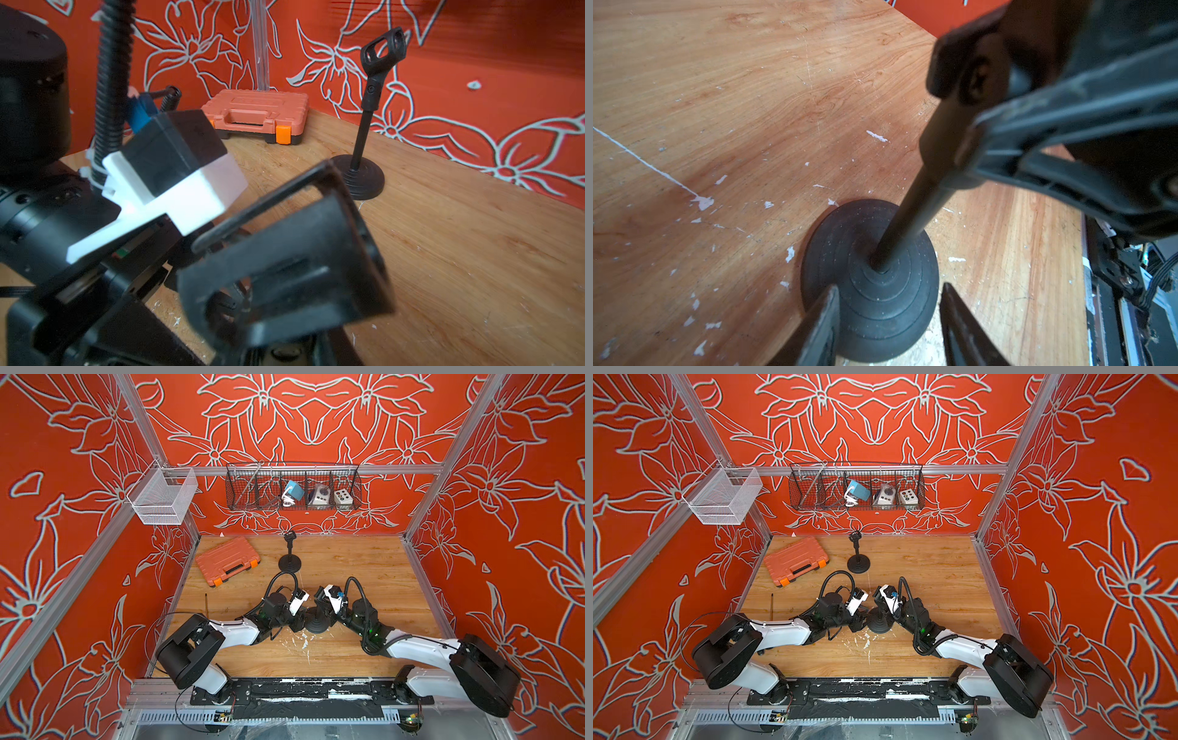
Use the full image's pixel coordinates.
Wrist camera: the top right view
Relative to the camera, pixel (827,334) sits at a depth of 7.5cm.
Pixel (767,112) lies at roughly 22.2cm from the camera.
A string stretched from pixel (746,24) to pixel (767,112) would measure 17.2cm.
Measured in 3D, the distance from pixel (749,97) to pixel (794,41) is 13.9cm.
